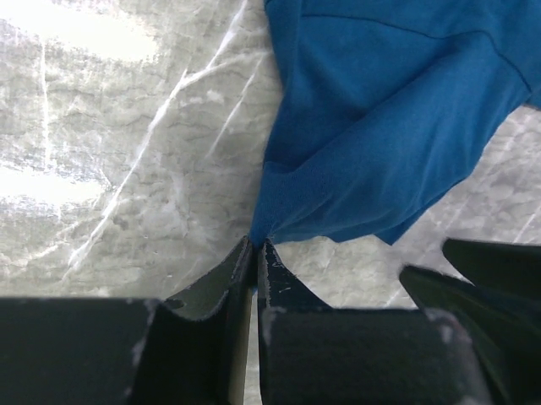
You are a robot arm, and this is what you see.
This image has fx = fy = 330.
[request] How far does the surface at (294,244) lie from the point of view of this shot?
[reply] 20 cm
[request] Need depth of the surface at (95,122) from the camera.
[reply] 15 cm
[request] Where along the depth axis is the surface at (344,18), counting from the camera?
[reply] 17 cm
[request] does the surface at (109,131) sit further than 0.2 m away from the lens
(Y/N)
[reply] N
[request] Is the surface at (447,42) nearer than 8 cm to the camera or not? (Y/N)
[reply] N
